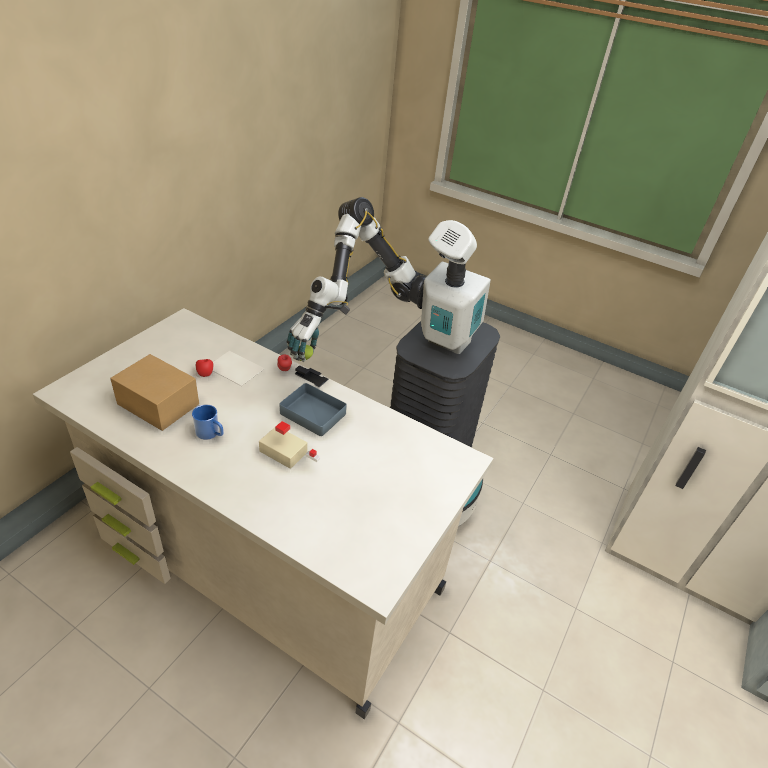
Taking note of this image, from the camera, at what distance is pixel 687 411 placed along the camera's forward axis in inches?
86.09

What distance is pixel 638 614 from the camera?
2532 millimetres

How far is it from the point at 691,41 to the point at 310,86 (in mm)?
1858

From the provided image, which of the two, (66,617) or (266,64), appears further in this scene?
(266,64)

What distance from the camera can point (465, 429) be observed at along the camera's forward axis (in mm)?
2551

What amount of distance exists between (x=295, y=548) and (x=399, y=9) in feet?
10.568

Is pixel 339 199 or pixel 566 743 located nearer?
pixel 566 743

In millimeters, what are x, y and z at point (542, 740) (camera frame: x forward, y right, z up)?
(2121, 560, -1261)

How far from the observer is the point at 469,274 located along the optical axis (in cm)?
216.0

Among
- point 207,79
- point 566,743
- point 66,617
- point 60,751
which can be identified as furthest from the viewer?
point 207,79

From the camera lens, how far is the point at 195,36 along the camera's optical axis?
238.9 cm

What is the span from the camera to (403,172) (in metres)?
4.053

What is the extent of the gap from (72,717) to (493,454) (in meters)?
2.133

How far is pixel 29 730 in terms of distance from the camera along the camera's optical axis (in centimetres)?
200.3

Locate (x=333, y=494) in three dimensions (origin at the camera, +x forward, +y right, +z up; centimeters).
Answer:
(186.3, -15.7, -34.3)

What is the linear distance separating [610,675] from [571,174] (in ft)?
8.473

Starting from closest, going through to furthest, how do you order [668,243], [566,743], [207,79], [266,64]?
[566,743], [207,79], [266,64], [668,243]

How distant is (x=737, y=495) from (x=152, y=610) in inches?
89.77

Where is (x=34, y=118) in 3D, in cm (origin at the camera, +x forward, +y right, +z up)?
(198.6, -115.7, 87.9)

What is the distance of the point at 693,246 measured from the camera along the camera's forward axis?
3306 millimetres

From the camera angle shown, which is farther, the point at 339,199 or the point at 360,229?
the point at 339,199

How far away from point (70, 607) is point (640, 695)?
2.216 meters

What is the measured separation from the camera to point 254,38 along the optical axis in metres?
2.653
